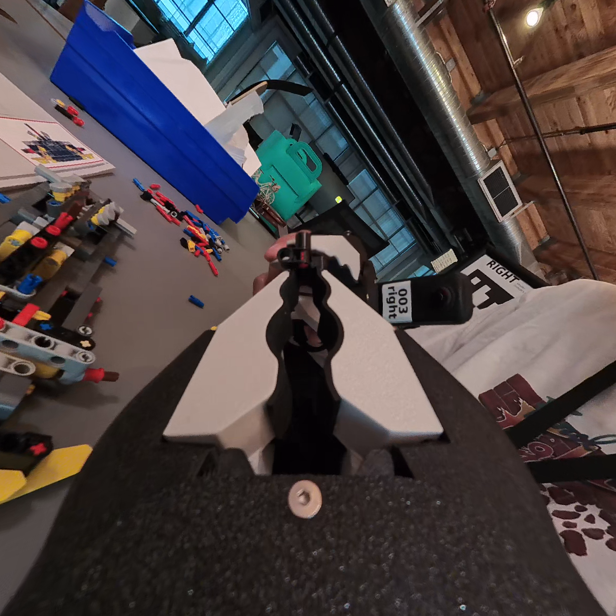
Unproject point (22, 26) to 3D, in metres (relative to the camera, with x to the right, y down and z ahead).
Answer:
(-0.412, -0.405, 0.397)

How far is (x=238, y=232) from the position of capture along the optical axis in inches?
22.85

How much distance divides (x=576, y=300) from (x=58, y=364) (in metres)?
0.454

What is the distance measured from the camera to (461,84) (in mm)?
3522

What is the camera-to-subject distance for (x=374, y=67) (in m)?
4.524

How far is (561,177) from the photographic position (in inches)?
136.84

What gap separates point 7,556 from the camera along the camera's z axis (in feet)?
0.300

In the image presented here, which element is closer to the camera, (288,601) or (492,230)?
(288,601)

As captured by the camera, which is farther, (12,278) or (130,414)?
(12,278)

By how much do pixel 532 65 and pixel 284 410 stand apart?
4369 mm

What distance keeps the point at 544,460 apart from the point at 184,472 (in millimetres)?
280

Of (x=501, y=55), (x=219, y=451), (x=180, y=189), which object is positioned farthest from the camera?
(x=501, y=55)

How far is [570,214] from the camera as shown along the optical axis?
2.902 meters

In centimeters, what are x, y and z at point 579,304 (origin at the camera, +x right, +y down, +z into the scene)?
(30.0, -0.4, 30.8)

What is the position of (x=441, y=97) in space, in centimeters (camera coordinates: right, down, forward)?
(146.8, -232.3, 306.5)

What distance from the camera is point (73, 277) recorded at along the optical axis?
0.559 feet

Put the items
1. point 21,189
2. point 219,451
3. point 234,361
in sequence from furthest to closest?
1. point 21,189
2. point 234,361
3. point 219,451

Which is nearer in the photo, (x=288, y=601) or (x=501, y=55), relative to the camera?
(x=288, y=601)

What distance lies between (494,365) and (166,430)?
34.8 centimetres

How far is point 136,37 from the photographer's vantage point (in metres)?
3.851

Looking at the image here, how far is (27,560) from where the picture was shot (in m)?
0.094

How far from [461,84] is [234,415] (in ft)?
16.105

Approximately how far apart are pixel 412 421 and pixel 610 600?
0.218m
